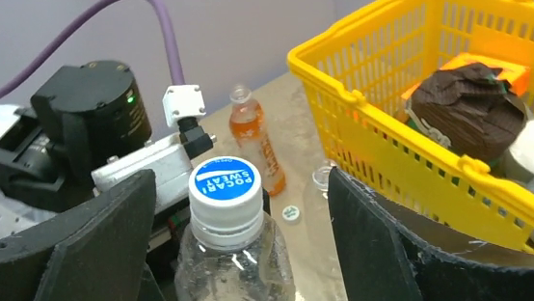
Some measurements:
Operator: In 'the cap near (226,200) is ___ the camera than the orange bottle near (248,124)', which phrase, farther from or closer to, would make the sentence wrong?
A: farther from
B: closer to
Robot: A
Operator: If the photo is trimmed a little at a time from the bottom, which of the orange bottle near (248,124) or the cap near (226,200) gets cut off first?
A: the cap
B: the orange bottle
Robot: A
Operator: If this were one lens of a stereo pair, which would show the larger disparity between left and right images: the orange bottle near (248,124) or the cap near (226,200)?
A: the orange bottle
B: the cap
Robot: B
